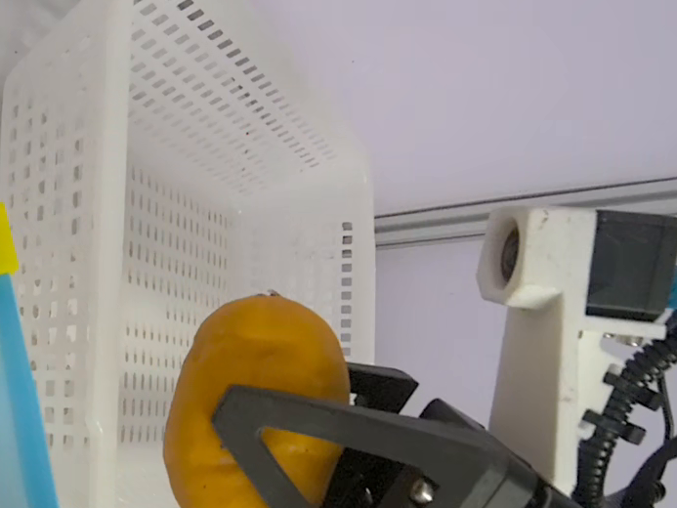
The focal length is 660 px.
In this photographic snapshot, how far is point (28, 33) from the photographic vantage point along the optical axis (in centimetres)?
34.1

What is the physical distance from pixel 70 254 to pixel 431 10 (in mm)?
398

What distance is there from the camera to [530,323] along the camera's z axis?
253 mm

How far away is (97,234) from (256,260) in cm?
33.5

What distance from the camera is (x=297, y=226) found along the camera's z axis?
0.569 metres

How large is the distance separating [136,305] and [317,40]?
0.276 meters

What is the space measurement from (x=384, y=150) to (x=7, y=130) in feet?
1.577

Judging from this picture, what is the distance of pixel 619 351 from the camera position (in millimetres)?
248

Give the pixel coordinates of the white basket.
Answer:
(140, 80)

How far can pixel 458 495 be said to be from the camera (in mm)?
203

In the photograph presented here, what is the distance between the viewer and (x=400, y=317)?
2.814ft

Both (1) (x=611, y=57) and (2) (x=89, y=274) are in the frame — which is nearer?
(2) (x=89, y=274)

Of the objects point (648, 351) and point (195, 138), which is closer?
point (648, 351)

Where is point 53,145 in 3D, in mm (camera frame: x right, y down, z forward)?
(-121, -46, 269)

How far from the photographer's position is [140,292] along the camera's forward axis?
1.372 ft

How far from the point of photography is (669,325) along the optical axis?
24.8cm

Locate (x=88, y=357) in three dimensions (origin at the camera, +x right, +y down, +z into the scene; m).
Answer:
(-0.089, 0.034, 0.224)

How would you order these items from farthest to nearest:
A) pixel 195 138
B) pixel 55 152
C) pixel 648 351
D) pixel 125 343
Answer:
1. pixel 195 138
2. pixel 125 343
3. pixel 55 152
4. pixel 648 351
